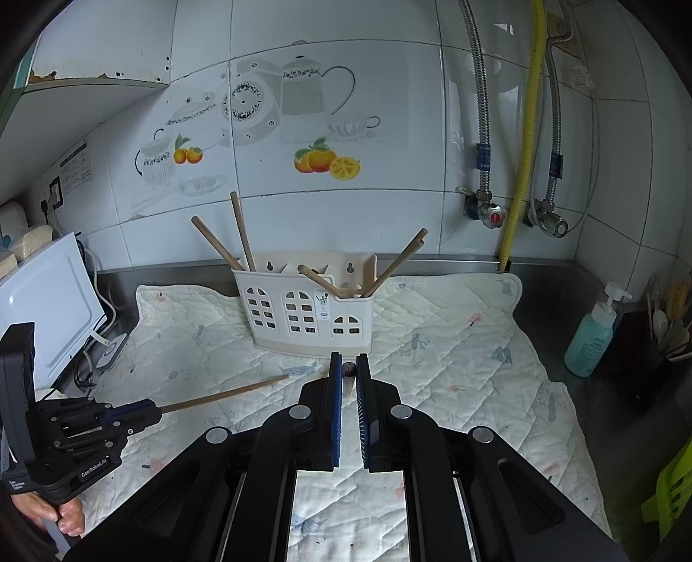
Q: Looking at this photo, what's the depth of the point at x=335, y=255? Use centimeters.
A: 37.2 centimeters.
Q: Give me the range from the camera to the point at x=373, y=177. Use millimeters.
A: 374 millimeters.
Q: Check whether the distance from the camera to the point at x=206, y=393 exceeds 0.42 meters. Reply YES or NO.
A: NO.
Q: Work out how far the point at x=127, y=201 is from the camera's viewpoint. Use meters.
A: 0.393 meters.
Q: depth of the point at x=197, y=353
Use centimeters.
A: 39.7 centimeters.
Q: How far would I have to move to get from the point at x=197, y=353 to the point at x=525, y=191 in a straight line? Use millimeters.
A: 616 millimeters.
